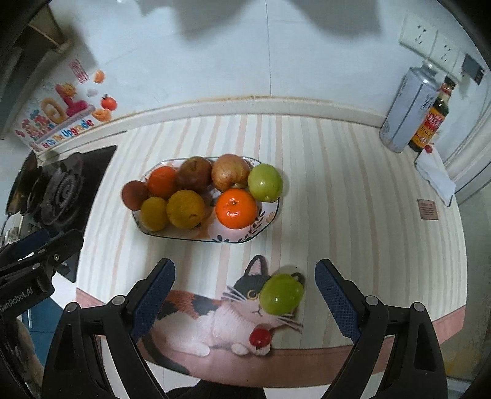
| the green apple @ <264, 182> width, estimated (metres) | 0.051 |
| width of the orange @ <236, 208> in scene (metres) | 0.061 |
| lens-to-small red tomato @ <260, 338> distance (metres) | 0.222 |
